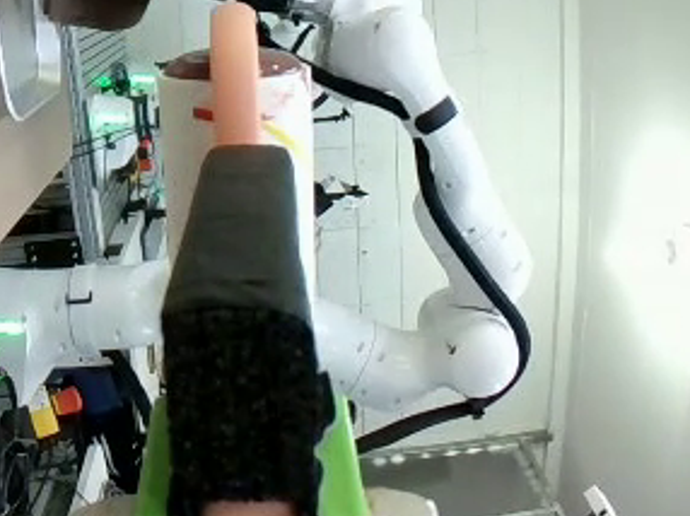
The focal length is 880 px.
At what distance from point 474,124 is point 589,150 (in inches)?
21.84

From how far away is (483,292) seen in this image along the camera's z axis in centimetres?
109.5

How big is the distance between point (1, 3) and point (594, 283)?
11.422 feet

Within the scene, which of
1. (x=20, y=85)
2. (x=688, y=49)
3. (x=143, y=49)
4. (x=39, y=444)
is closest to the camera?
(x=20, y=85)

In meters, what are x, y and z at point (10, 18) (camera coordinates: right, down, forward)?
(-0.355, -0.256, 0.865)

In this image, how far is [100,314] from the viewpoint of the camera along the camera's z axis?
1050 mm

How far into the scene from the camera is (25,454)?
1.18m

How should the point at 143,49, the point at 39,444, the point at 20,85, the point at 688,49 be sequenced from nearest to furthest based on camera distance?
the point at 20,85 < the point at 39,444 < the point at 688,49 < the point at 143,49

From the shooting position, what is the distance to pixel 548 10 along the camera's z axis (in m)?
3.87

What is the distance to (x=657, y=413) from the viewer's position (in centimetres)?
333.2

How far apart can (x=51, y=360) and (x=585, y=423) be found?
3.46 metres

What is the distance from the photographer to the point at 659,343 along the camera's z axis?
328.9cm

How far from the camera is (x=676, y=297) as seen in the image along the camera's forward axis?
123.46 inches

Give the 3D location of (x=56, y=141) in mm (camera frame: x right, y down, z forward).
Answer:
(-372, -150, 1085)

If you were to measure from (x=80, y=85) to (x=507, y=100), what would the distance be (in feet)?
7.90

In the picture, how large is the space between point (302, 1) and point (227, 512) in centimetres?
94.4

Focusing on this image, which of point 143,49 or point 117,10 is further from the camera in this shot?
point 143,49

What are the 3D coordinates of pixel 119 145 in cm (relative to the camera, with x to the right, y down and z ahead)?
(-58.2, -28.9, 220.6)

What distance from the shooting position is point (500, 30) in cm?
388.7

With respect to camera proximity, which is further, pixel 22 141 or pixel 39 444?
pixel 39 444

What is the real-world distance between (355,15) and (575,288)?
3.37 m

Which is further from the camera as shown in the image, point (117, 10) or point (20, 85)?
point (117, 10)

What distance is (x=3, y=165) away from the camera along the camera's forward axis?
0.83 metres
